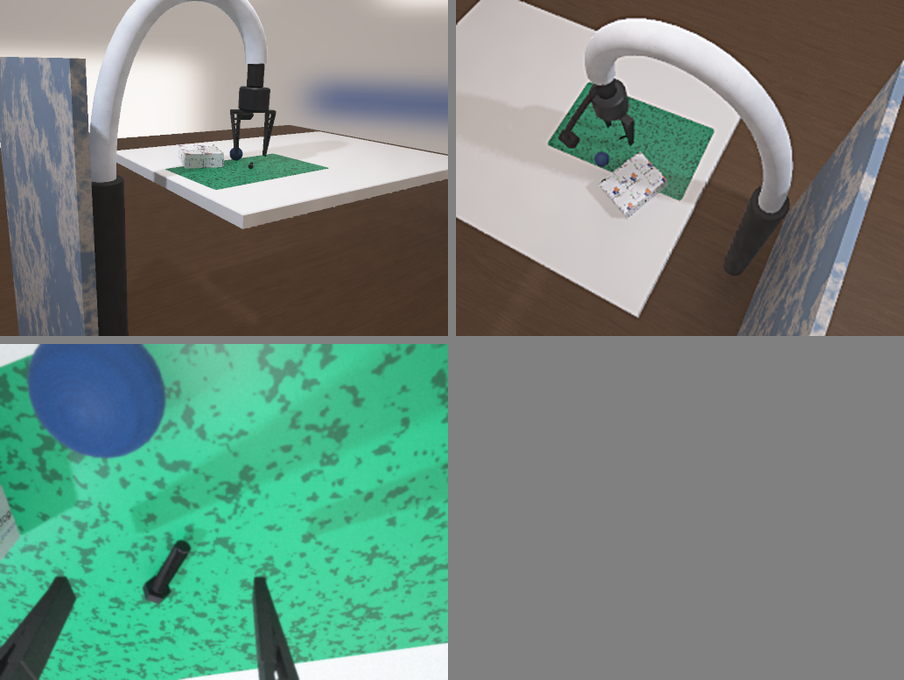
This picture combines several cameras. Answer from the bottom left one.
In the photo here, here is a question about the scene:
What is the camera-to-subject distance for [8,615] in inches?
7.48

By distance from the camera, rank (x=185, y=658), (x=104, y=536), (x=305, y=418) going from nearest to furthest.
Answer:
(x=305, y=418) < (x=104, y=536) < (x=185, y=658)

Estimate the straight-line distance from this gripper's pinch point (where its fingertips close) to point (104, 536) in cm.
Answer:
4.2

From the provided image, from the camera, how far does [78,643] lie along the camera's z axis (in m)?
0.206

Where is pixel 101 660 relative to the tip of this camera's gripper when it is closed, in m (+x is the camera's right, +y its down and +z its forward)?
(-0.060, 0.073, 0.089)

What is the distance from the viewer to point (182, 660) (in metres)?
0.217

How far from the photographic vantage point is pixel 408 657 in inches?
8.18

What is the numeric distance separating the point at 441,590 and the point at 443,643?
0.177ft

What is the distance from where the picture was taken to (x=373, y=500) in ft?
0.440

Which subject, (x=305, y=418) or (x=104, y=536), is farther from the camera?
(x=104, y=536)

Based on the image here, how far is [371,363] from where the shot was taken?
0.102m

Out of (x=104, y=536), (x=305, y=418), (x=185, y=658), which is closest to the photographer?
(x=305, y=418)

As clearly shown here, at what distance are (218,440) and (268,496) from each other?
0.033 m

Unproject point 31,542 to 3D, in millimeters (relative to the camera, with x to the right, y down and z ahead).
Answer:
(-94, 15, 153)

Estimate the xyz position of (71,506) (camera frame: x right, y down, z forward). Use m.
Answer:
(-0.068, -0.003, 0.140)

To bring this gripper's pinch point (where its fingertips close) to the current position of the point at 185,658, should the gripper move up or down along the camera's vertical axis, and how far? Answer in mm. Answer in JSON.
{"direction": "down", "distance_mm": 69}

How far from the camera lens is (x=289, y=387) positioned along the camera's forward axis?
107mm

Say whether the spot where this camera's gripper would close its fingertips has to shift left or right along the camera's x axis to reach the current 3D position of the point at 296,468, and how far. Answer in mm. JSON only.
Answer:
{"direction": "right", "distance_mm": 55}

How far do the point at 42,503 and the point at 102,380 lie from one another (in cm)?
8.7

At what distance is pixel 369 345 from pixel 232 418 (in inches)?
1.93

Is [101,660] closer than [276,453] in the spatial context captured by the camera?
No

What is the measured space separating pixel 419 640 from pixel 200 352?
0.206m

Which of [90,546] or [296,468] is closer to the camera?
[296,468]

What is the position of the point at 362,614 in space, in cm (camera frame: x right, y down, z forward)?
(8.0, 5.9, 18.1)

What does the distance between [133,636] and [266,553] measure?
0.108 m

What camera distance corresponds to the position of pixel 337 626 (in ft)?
0.620

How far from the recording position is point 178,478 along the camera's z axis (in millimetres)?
130
